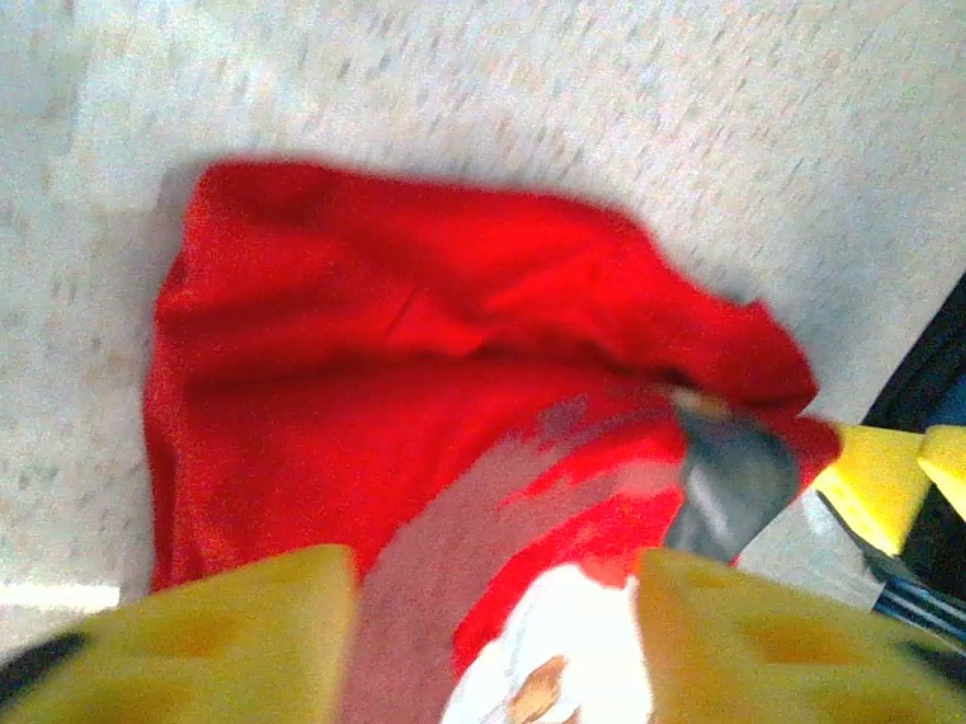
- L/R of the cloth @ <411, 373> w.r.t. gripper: Left.
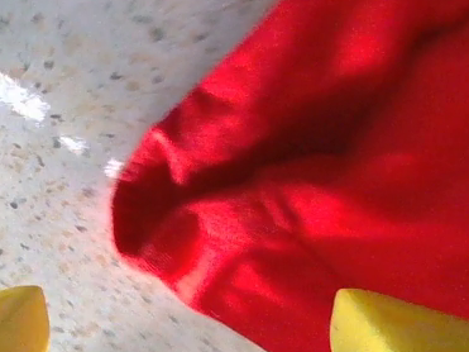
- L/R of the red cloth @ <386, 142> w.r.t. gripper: Right.
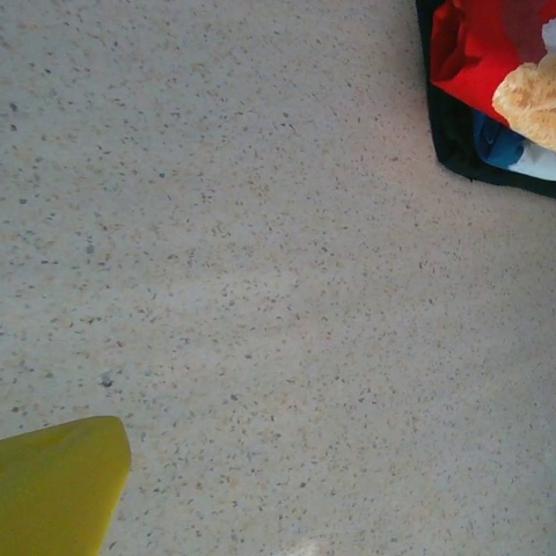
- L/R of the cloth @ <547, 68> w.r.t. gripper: Right.
